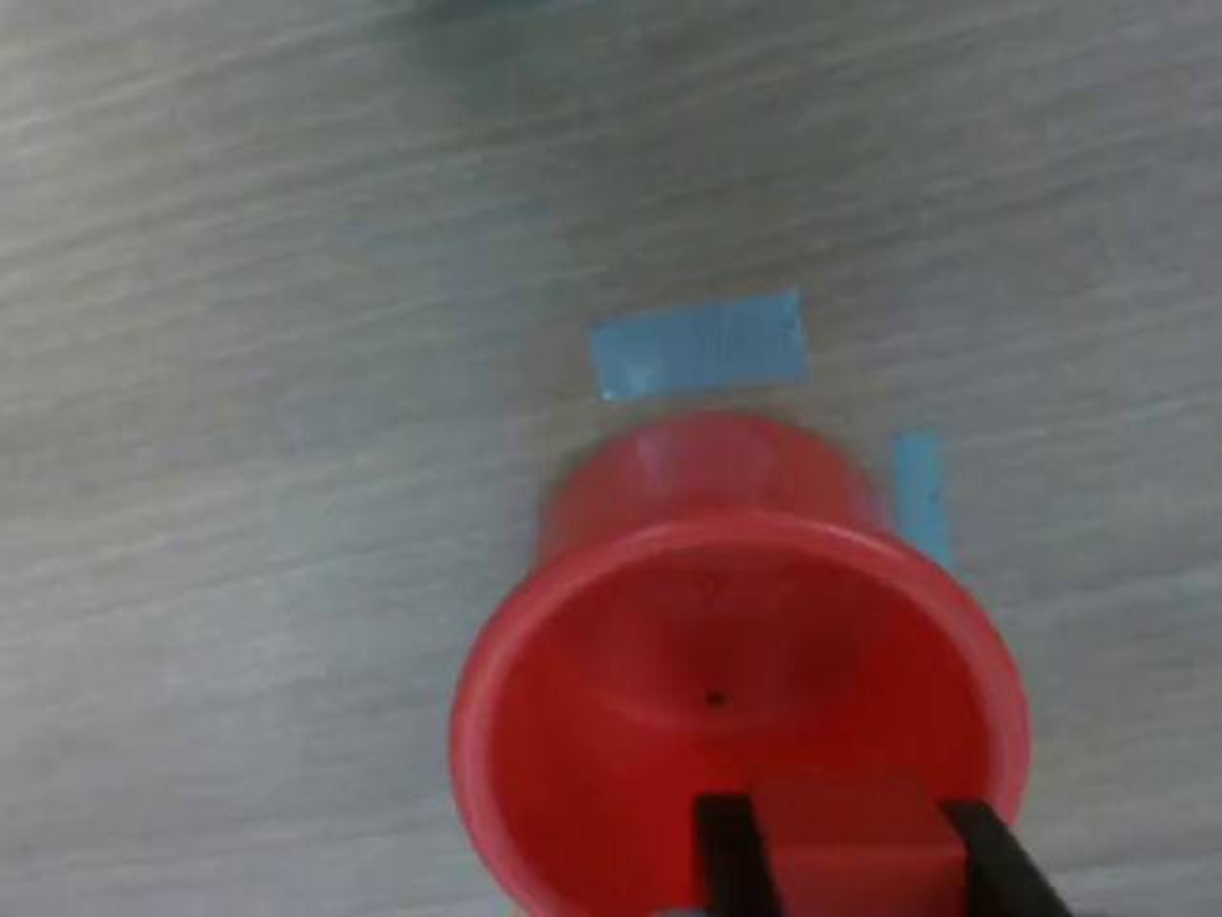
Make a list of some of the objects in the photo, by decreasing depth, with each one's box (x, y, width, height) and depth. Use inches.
1. red plastic cup: [451, 413, 578, 504], 10.2 in
2. blue tape strip: [892, 430, 59, 139], 9.9 in
3. blue tape strip: [590, 290, 218, 111], 9.5 in

